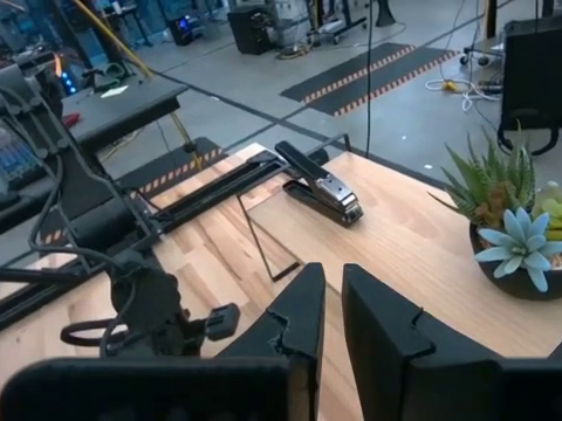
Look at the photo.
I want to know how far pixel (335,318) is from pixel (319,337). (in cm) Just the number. 49.9
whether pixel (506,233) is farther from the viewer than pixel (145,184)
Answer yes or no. No
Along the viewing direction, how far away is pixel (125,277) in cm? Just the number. 39.1
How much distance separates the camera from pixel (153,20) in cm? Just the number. 587.8
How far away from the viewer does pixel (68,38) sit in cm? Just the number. 126.8
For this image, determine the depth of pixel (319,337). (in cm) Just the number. 7.0
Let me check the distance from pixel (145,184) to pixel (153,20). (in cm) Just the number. 417.3
